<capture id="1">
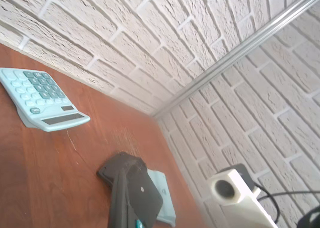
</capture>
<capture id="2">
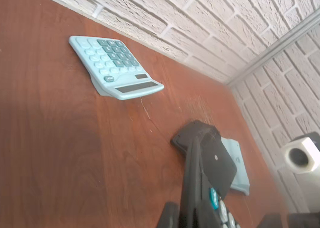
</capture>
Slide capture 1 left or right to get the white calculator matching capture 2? right
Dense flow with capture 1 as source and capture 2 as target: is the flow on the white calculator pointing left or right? right
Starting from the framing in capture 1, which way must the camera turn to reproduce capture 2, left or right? left
